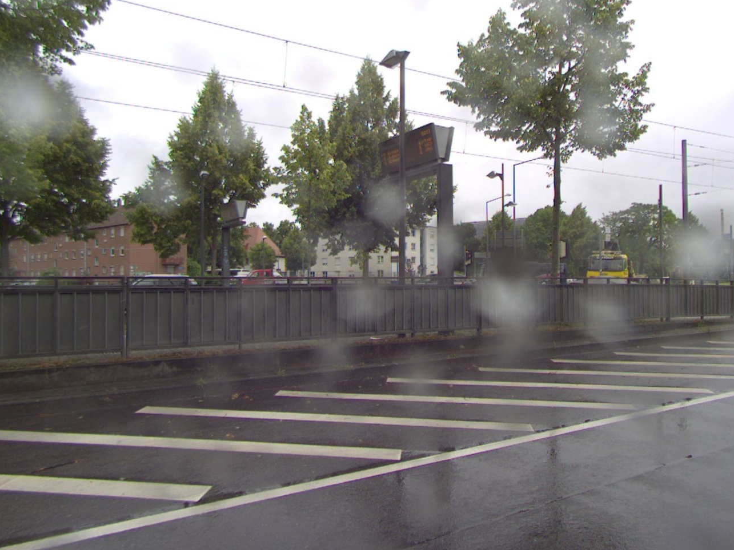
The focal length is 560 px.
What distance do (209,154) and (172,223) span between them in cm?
474

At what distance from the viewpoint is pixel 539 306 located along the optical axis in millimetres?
10558

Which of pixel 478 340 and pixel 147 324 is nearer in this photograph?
pixel 147 324

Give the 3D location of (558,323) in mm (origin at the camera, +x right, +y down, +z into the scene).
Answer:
(3732, 906, 10965)

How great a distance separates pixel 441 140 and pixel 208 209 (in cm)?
2482

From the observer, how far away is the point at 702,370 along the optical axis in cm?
793

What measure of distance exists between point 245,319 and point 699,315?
440 inches

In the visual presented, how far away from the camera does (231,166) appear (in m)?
30.4

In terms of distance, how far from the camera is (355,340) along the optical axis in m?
8.39

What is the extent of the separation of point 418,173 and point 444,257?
164 cm

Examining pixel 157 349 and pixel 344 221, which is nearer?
pixel 157 349

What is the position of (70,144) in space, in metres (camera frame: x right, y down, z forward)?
(-13.02, -5.54, 24.65)

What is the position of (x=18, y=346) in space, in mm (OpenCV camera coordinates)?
(-3810, 750, 6172)

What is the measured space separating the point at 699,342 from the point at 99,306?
412 inches

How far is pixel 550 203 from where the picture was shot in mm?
11438

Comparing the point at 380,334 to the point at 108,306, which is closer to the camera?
the point at 108,306

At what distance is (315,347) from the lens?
7925mm

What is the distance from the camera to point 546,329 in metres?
10.4

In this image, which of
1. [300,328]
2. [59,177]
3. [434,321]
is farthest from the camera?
[59,177]

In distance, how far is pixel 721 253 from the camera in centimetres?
3456

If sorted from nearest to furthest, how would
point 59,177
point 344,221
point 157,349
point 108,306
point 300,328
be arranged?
point 108,306 → point 157,349 → point 300,328 → point 59,177 → point 344,221

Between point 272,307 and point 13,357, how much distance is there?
9.96 ft

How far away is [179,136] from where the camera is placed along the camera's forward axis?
28.3m
